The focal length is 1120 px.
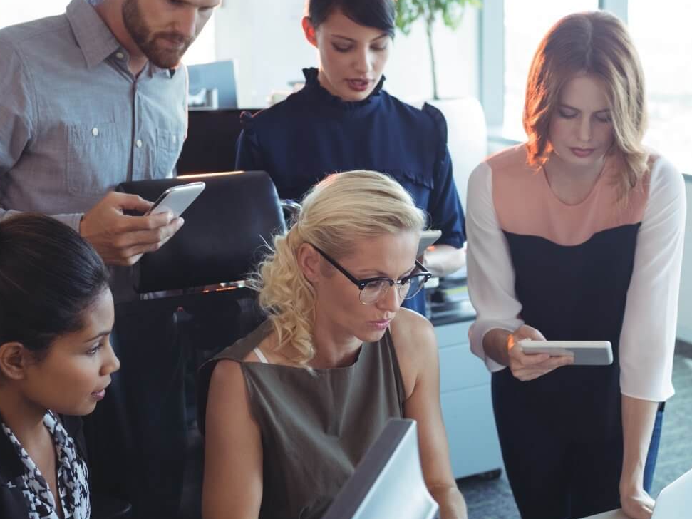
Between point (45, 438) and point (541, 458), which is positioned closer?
point (45, 438)

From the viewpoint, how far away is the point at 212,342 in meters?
2.19

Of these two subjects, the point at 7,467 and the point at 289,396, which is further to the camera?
the point at 289,396

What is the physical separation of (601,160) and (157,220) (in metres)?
0.81

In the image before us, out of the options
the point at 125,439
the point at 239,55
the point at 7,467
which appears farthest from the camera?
the point at 239,55

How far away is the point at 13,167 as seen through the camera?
2.14 meters

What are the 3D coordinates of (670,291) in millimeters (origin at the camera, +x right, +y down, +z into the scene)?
(586, 58, 1990)

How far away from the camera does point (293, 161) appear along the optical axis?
8.32 feet

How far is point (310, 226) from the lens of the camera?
1874mm

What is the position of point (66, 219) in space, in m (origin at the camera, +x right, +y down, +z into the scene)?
(-0.51, -0.07, 2.10)

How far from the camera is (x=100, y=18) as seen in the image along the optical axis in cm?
218

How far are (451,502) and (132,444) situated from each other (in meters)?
0.68

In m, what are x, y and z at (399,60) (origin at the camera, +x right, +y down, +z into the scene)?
(0.36, -1.31, 7.43)

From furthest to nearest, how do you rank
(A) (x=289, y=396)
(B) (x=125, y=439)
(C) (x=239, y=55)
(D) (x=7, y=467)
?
(C) (x=239, y=55) → (B) (x=125, y=439) → (A) (x=289, y=396) → (D) (x=7, y=467)

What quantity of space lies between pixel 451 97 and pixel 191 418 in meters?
4.57

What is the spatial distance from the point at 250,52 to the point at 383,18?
505cm

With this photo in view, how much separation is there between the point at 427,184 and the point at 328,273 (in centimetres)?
81

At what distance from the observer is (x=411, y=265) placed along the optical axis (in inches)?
73.6

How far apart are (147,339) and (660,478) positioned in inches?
86.0

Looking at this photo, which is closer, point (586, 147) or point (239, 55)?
point (586, 147)

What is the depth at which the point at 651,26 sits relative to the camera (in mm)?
5880

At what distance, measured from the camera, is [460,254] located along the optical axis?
2.68m

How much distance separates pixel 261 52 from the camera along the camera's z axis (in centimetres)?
734
